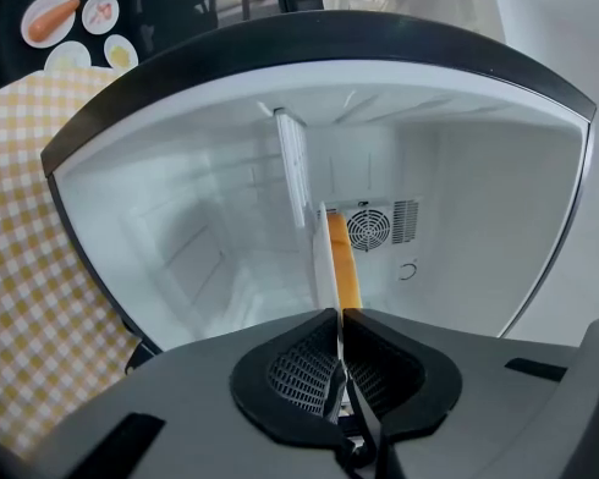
distance from camera to the spot at (509, 219)?
A: 3.6 cm
B: 5.5 cm
C: 8.3 cm
D: 12.5 cm
D
Determine whether the spot at (490, 279) is positioned farther from the camera than the spot at (324, 91).
A: No
B: Yes
B
depth check: the spot at (481, 197) vs the spot at (402, 273), which is farther
A: the spot at (481, 197)
B: the spot at (402, 273)
B
